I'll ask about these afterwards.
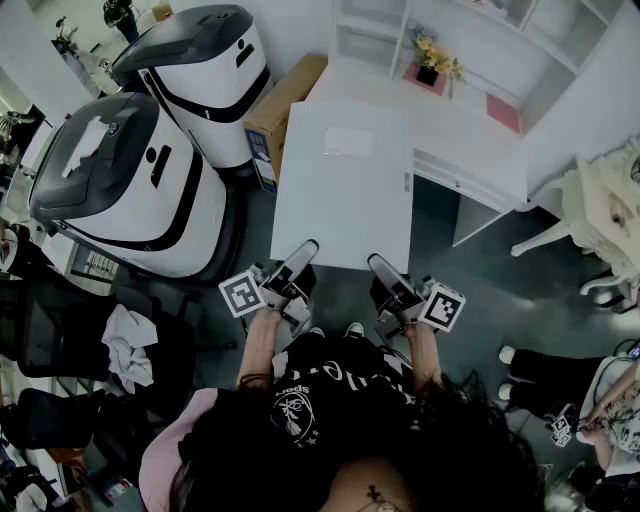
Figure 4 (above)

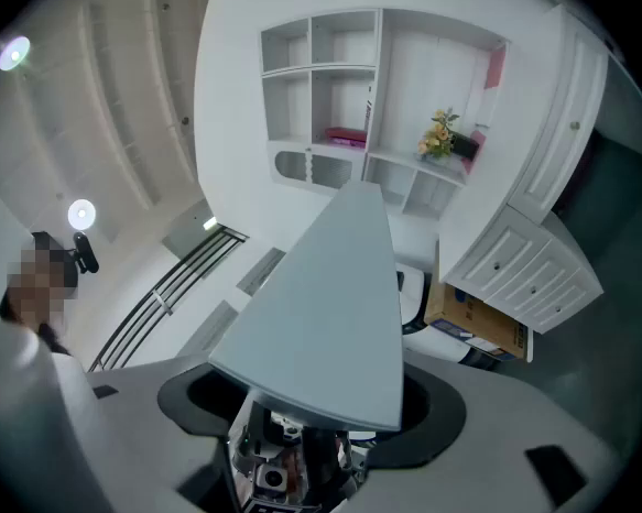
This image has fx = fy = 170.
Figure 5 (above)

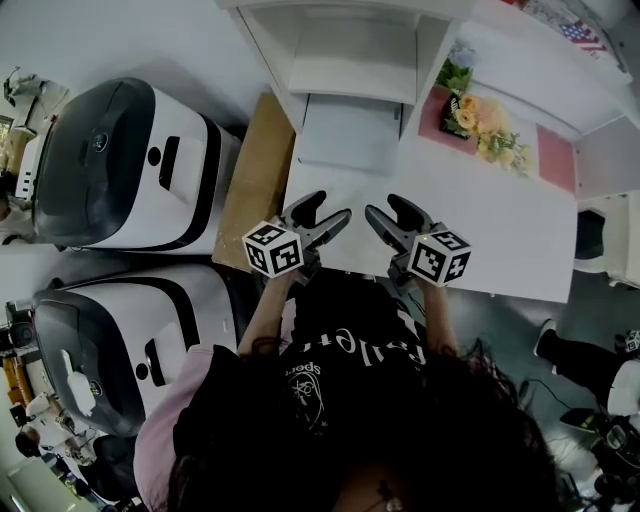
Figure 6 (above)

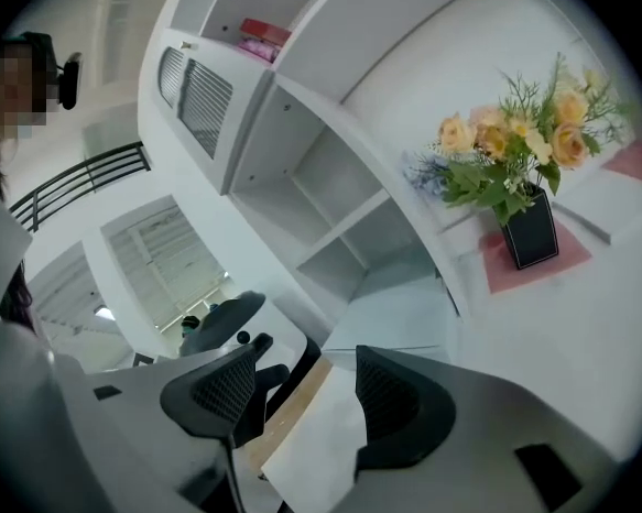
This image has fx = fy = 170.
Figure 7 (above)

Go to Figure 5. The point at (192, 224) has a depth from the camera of 3.2 m.
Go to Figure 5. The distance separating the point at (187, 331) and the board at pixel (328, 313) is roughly 2.3 m.
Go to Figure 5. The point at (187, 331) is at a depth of 1.5 m.
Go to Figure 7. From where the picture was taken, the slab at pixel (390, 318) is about 0.3 m away.
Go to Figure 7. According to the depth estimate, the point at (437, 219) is 0.4 m from the camera.
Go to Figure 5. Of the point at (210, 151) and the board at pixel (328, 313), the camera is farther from the point at (210, 151).
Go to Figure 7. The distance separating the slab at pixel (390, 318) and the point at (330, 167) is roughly 0.4 m.
